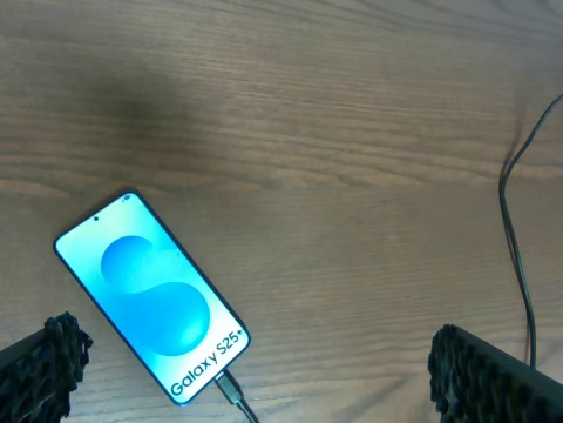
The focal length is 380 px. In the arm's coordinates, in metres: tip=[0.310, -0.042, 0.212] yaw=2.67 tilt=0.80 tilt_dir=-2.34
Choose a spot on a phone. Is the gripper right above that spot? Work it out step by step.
Phone: at (175, 321)
Where the gripper would land: (176, 335)
Error right in the image ≈ -0.001 m
Error up in the image ≈ 0.009 m
Image right, in the arm's axes = (cos(yaw), sin(yaw)) = (cos(2.67), sin(2.67)) = (-0.891, 0.454)
Image up, in the arm's axes = (-sin(yaw), cos(yaw)) = (-0.454, -0.891)
Move = error right × image right + error up × image up = -0.001 × (-0.891, 0.454) + 0.009 × (-0.454, -0.891) = (-0.003, -0.008) m
Goal = tip + move = (0.310, -0.042) + (-0.003, -0.008) = (0.307, -0.050) m
Distance to move = √((-0.003)² + (-0.008)²) = 0.009 m
Lined up (within 0.02 m)? 0.009 < 0.02, so yes
